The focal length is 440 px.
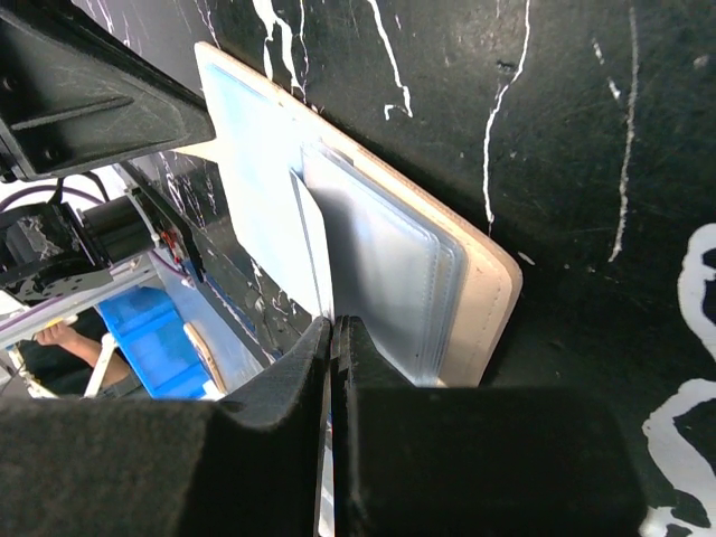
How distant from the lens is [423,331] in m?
0.138

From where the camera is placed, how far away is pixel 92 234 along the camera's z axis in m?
0.415

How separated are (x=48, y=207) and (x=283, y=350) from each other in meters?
0.265

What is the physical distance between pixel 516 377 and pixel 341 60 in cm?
9.7

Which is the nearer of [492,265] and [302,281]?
[492,265]

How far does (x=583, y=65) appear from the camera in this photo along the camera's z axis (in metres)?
0.070

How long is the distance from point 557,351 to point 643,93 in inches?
2.35

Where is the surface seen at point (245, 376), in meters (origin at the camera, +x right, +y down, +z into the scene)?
(-0.139, 0.128, 0.541)

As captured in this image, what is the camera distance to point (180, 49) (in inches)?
7.90

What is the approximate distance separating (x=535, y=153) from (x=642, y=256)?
0.027 m

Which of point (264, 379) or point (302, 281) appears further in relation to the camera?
point (302, 281)

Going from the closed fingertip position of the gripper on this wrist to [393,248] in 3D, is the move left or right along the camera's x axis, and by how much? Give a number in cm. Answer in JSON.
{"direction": "right", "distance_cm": 1.8}

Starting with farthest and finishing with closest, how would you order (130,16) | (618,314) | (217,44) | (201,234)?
(201,234)
(130,16)
(217,44)
(618,314)

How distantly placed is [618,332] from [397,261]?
6.1 centimetres

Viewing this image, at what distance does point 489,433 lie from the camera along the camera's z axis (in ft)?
0.105

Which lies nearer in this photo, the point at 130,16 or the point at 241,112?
the point at 241,112

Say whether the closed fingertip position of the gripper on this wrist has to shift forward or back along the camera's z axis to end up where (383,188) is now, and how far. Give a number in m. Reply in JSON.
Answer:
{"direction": "back", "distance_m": 0.025}

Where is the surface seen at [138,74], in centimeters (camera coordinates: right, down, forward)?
(-9.3, -8.3, 18.3)

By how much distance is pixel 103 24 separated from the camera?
28.6 centimetres

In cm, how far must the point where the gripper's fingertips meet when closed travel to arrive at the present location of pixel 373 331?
2.0

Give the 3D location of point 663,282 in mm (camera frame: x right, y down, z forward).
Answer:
(53, 2, 76)

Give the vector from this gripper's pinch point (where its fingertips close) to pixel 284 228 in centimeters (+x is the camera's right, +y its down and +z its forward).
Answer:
(-2.3, -3.5, 3.7)

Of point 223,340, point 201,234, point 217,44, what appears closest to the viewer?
point 217,44

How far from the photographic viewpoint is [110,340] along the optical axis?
138.8 cm

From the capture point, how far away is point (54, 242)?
0.383 m

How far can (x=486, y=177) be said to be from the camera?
9.6cm

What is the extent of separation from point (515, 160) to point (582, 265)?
0.082 feet
